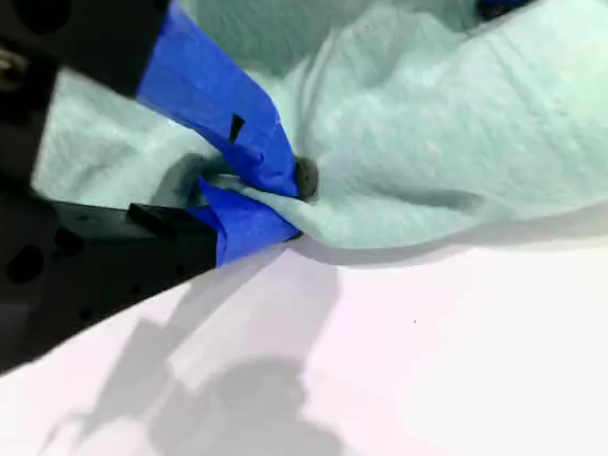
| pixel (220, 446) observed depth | 144 millimetres |
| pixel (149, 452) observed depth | 157 millimetres |
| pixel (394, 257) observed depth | 137 millimetres |
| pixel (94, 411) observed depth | 177 millimetres |
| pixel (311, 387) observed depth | 135 millimetres |
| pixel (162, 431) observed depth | 158 millimetres |
